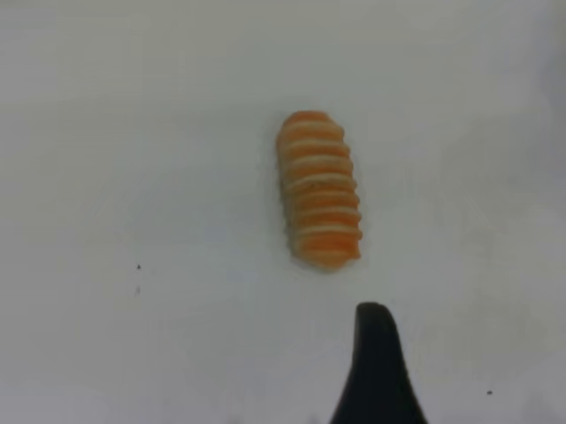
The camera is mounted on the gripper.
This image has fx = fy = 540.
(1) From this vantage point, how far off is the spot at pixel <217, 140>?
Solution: roughly 503mm
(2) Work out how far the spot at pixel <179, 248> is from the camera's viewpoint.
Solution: roughly 459mm
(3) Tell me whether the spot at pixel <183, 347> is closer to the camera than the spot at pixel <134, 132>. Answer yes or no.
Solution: yes
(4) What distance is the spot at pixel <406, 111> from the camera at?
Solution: roughly 527mm
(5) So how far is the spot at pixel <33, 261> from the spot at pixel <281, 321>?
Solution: roughly 209mm
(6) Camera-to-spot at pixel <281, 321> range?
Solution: roughly 439mm
